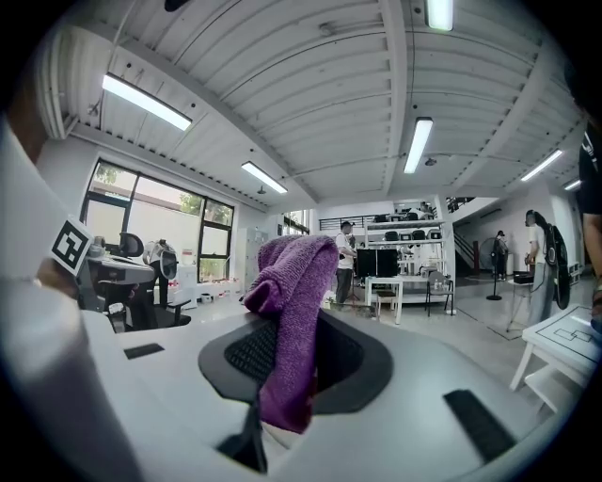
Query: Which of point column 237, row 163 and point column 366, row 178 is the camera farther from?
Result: Depth comparison of point column 237, row 163 and point column 366, row 178: the farther is point column 366, row 178.
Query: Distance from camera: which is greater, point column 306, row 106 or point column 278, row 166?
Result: In this photo, of point column 306, row 106 and point column 278, row 166, the more distant one is point column 278, row 166.
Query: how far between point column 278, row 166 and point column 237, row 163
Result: Point column 237, row 163 lies at a distance from point column 278, row 166 of about 3.0 feet.
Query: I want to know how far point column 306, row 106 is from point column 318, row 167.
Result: distance from point column 306, row 106 to point column 318, row 167 is roughly 4.5 feet
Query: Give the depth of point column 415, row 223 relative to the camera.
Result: In camera coordinates, point column 415, row 223 has a depth of 8.6 feet.
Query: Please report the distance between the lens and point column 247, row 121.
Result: The range from the camera to point column 247, row 121 is 5.2 feet.
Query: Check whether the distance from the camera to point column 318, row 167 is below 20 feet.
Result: yes
